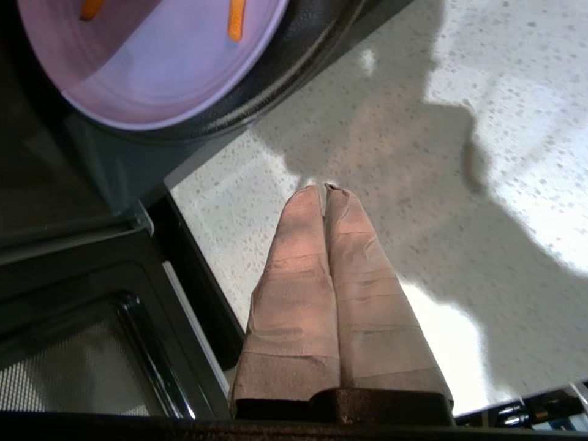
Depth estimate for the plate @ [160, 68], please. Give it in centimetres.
24.4 centimetres

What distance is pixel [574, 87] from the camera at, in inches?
9.1 inches

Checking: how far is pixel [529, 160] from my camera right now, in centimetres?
24.5 centimetres

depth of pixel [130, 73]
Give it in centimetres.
24.9 centimetres

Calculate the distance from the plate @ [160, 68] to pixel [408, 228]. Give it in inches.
7.7 inches

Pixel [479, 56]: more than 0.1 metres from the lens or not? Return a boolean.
True

